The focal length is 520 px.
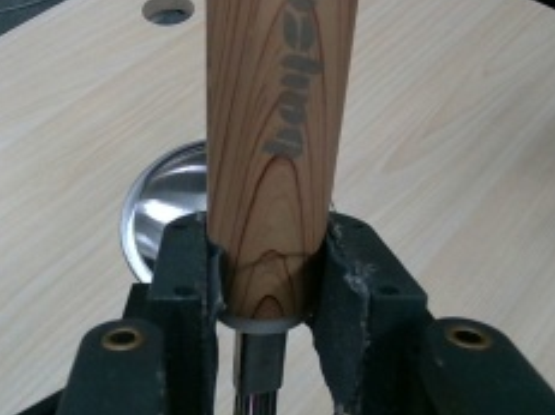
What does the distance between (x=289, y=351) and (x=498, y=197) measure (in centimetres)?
19.6

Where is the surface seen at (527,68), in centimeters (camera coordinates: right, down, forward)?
(21.4, -12.0, 47.7)

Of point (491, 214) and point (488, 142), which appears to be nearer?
point (491, 214)

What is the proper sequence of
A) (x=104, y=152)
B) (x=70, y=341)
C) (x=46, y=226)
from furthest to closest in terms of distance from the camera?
(x=104, y=152) → (x=46, y=226) → (x=70, y=341)

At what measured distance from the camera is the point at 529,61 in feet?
1.583

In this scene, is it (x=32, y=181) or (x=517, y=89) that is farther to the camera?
(x=517, y=89)

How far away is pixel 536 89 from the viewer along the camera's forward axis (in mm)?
463

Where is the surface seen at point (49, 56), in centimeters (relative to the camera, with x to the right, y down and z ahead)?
(-20.1, -13.4, 44.2)

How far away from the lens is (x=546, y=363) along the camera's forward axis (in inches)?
12.89

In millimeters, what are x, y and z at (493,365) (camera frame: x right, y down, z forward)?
(26, 19, 66)

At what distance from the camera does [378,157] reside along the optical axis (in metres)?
0.408

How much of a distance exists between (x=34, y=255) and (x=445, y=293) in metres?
0.270

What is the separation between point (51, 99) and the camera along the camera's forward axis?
41.3 cm

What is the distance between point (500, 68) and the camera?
47.4 centimetres

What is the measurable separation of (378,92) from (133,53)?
0.701 feet

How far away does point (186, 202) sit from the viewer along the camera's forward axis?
36.1cm

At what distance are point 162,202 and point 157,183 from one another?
0.058 ft

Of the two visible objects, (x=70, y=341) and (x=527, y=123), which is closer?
(x=70, y=341)

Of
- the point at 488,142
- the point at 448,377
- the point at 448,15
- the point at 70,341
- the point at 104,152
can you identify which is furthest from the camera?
the point at 448,15

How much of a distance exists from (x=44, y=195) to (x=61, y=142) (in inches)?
1.98

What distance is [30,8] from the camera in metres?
1.484

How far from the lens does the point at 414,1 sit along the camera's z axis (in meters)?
0.517

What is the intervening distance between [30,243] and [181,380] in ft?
0.997
